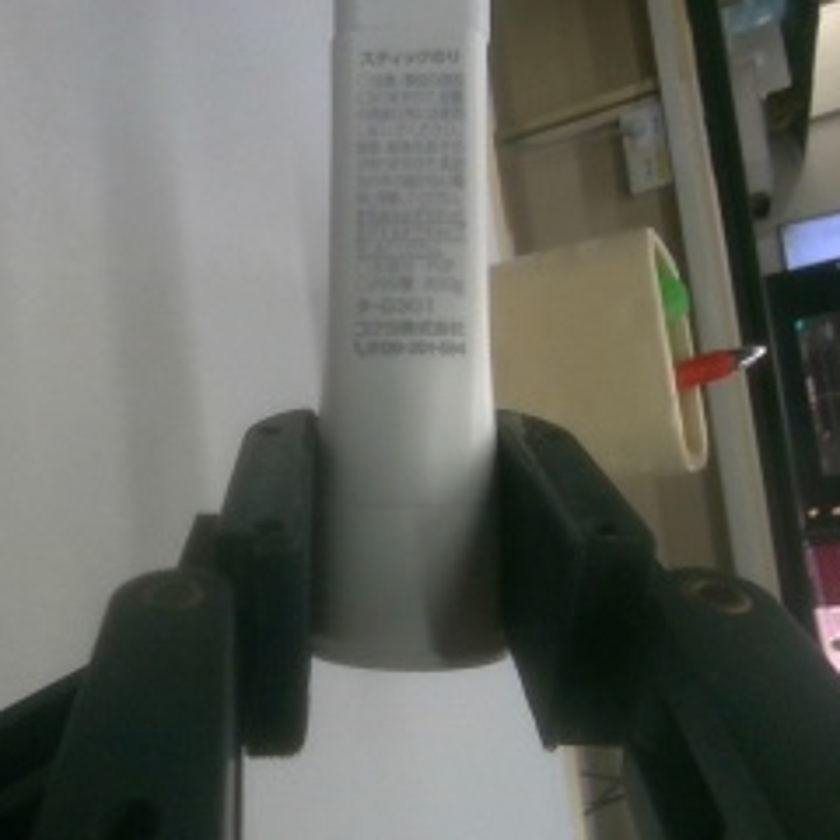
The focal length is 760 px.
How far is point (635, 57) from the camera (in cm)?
146.2
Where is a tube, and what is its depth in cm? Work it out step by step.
Position in the image: (407, 264)
Endpoints: (327, 336), (488, 336)
Span in pixels = 488 − 327 = 161 px
Actual span ≈ 1.7 cm
Depth = focal length × actual span / span in pixels = 760 × 1.7 / 161 = 8.0 cm
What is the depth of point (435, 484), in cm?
7.7
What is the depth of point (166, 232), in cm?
21.2
